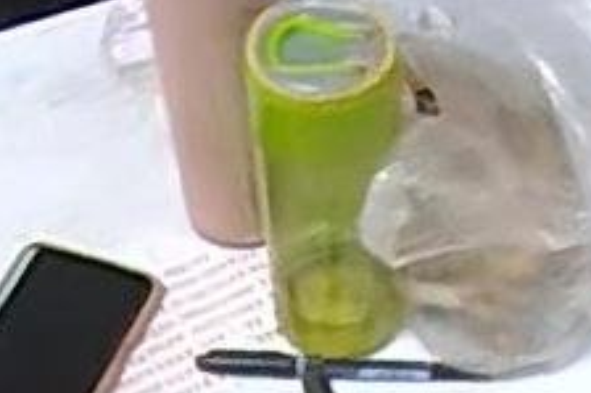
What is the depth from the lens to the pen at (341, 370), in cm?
71.7
